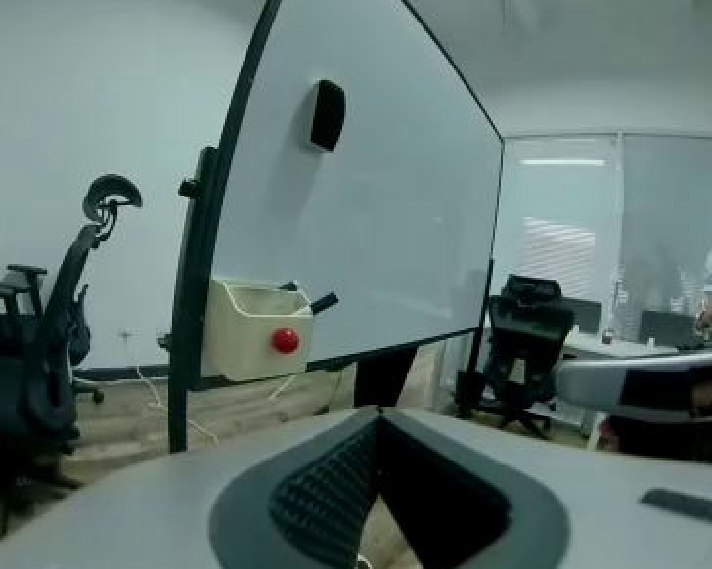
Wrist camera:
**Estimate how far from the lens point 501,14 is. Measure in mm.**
1998 mm

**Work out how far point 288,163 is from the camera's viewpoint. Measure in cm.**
43.6 cm

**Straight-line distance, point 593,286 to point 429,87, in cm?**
205.6 cm

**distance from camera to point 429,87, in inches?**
27.1 in

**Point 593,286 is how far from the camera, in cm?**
185.1 cm

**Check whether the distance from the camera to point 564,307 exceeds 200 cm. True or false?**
False

